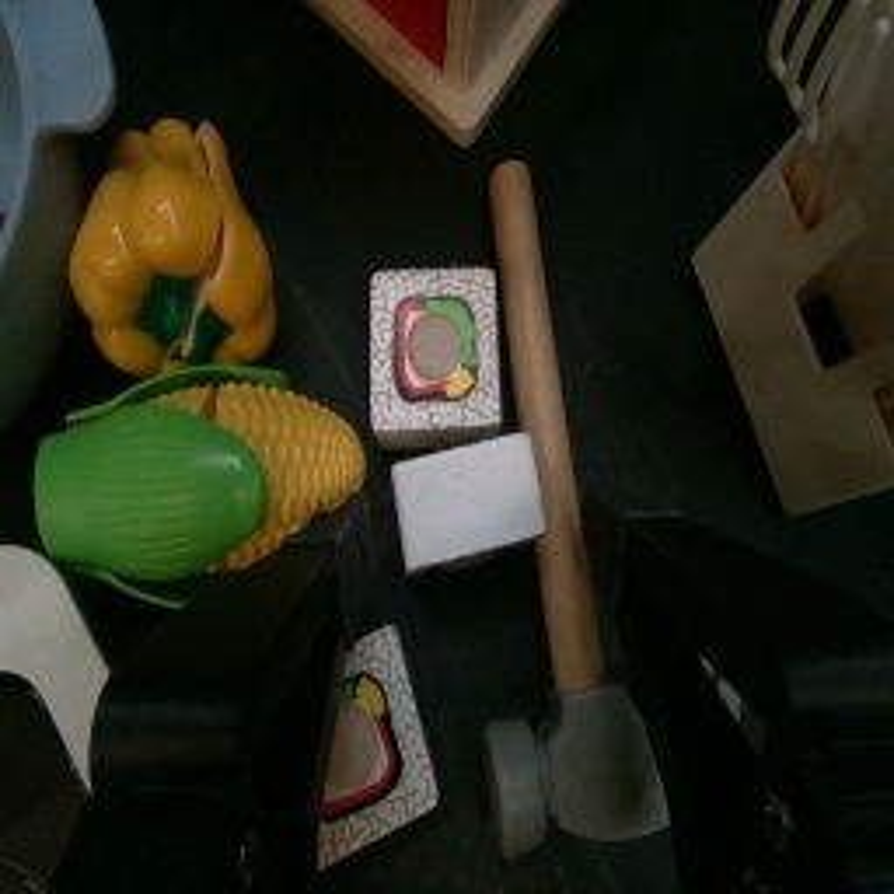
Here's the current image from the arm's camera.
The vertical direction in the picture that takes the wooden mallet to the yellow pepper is up.
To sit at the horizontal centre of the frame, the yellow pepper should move right.
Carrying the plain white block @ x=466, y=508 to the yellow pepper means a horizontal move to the left in the frame.
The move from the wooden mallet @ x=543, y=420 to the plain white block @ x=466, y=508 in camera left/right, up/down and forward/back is 0.024 metres left, 0.018 metres down and 0.027 metres back.
